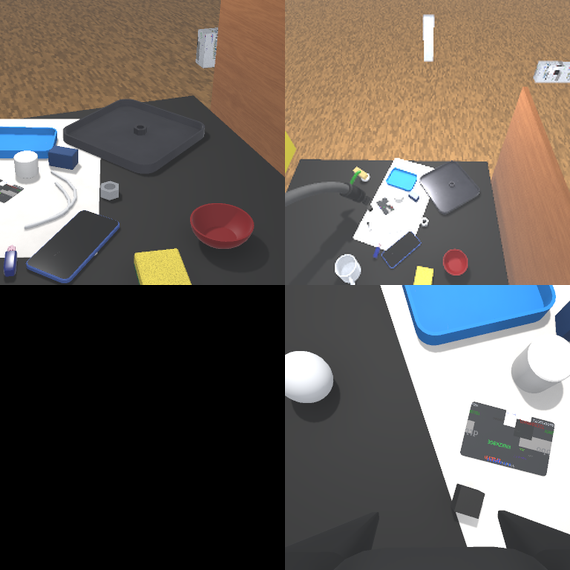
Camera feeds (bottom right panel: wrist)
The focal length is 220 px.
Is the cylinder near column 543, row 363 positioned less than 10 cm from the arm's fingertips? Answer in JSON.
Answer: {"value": false}
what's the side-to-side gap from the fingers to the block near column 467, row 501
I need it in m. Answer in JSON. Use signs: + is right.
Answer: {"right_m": 0.025}
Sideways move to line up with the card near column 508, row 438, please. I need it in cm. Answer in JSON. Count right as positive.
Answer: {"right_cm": 6.8}
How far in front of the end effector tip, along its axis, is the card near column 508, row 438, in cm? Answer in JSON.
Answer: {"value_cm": 9.3}
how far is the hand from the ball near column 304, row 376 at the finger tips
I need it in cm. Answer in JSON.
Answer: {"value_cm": 14.1}
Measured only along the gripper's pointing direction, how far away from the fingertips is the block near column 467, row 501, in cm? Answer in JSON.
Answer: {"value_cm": 5.0}
